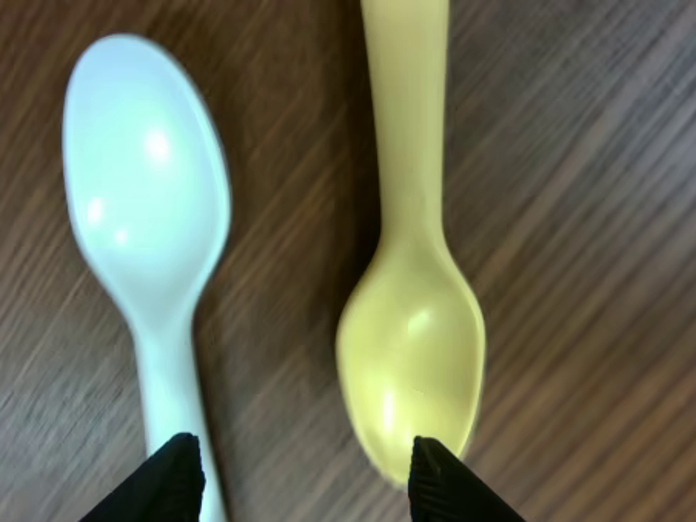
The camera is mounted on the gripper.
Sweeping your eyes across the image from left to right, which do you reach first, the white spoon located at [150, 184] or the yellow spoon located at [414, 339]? The white spoon.
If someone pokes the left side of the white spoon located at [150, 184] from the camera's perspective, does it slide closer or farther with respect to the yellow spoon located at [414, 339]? Closer.
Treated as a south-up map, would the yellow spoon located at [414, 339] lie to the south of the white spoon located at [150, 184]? No.
